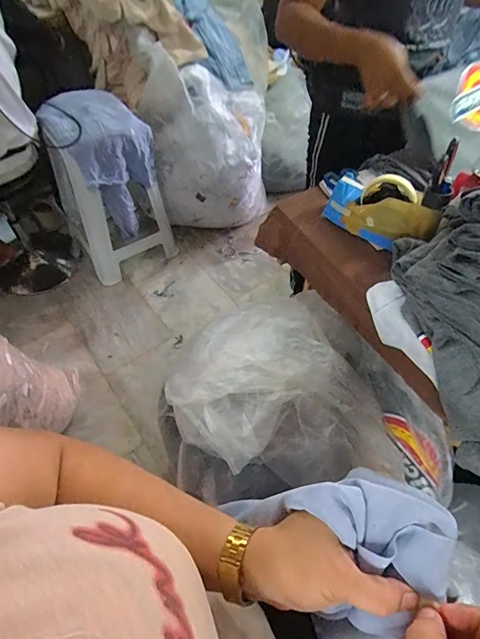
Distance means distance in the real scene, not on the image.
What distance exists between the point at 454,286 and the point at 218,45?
1630 mm

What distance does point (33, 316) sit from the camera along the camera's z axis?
1.593 m

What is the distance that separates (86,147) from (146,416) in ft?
3.142

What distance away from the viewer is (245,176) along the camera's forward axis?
5.634ft

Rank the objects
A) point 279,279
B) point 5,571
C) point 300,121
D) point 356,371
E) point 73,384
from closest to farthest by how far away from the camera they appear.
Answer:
point 5,571, point 356,371, point 73,384, point 279,279, point 300,121

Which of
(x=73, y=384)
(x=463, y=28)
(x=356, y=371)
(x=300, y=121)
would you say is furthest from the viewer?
(x=300, y=121)

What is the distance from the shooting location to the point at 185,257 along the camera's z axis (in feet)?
5.864

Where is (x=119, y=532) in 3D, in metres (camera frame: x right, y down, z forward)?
(-0.067, 0.118, 0.211)

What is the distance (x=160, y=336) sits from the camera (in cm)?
157.5

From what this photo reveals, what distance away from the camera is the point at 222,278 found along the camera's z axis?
175.7 cm

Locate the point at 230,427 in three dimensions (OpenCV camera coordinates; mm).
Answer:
(-14, 164, 578)

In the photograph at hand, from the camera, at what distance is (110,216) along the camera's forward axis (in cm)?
152.6

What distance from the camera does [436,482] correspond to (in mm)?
650

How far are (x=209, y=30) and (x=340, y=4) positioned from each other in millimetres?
987

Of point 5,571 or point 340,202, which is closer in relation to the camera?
point 5,571

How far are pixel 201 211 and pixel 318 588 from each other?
1702 millimetres

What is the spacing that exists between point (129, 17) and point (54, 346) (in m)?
1.323

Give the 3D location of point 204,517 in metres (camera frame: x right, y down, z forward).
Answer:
(-0.026, 0.145, 0.278)

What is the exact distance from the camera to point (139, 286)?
5.566 ft

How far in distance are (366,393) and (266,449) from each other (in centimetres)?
19.8

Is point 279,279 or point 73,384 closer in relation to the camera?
point 73,384

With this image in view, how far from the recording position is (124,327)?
62.57 inches

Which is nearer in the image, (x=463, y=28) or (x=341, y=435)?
(x=341, y=435)
